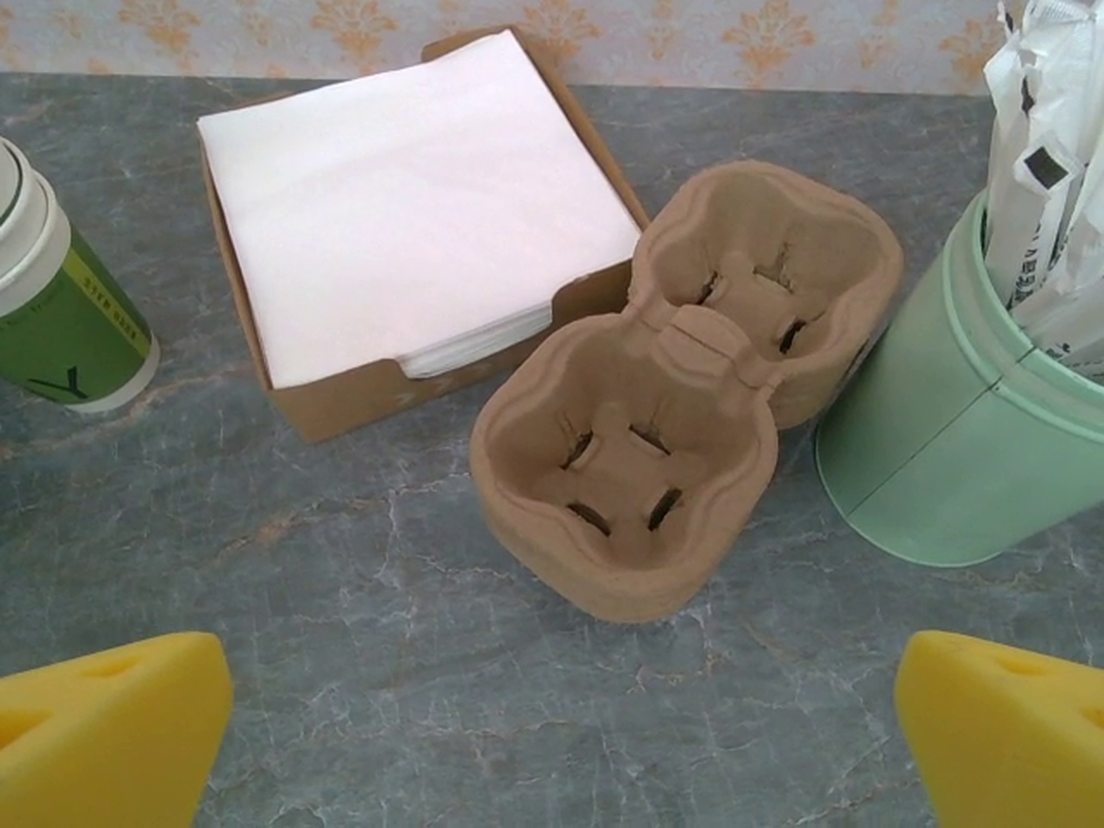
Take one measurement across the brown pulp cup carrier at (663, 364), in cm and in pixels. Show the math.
Actual size ≈ 9.1 cm
Endpoints: (595, 315), (777, 446)
Apparent size = √((777 - 595)² + (446 - 315)²) = 224 px
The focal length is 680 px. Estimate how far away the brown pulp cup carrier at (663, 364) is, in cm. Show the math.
Distance = focal length · actual size / apparent size = 680 · 9.1 / 224 = 27.6 cm
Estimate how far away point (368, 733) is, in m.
0.292
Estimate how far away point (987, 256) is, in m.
0.209
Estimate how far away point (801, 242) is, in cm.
31.8
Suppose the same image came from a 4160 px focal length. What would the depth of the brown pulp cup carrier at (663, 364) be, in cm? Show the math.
Distance = focal length · actual size / apparent size = 4160 · 9.1 / 224 = 169.0 cm
